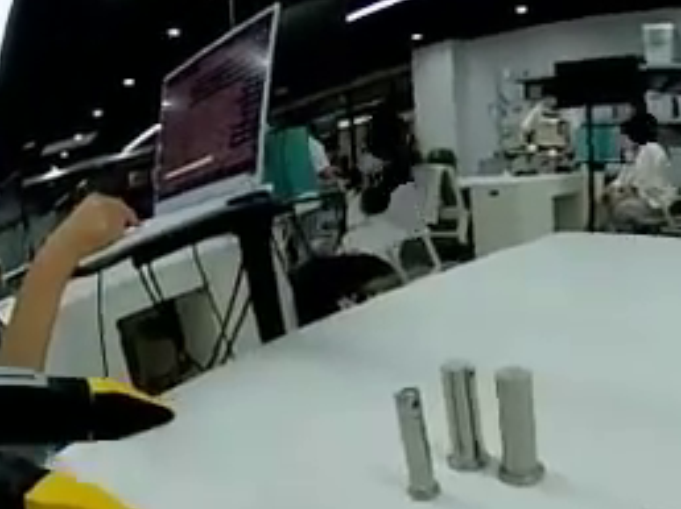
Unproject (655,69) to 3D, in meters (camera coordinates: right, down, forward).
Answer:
(2.769, -1.958, 4.590)

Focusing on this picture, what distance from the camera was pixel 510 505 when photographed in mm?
246

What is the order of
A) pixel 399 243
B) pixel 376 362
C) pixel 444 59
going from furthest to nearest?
1. pixel 444 59
2. pixel 399 243
3. pixel 376 362

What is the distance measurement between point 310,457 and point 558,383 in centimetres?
18.5

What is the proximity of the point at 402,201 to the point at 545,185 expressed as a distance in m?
1.358

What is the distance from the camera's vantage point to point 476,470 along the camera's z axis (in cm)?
28.3

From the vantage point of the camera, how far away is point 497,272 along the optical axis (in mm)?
747

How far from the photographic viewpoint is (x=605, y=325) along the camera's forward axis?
0.479 m

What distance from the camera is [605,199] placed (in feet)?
12.588

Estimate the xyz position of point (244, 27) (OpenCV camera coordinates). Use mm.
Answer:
(-157, -325, 749)

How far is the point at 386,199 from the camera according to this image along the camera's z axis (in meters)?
2.623

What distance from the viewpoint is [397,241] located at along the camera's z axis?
8.644 feet

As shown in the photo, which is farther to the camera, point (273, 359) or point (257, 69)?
point (257, 69)

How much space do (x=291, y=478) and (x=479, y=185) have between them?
3.555 meters

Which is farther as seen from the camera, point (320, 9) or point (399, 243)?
point (399, 243)

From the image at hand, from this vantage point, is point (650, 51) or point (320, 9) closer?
point (320, 9)

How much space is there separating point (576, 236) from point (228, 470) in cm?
83.4

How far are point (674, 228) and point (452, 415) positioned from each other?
13.363ft

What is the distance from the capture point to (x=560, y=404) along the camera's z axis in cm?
34.0

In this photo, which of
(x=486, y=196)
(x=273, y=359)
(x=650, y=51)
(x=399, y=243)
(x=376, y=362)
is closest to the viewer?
(x=376, y=362)

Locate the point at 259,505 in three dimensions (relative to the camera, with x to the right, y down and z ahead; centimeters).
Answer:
(-5.2, 13.6, 29.4)

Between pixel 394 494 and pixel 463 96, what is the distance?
6.381m

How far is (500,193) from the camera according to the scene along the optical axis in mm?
3571
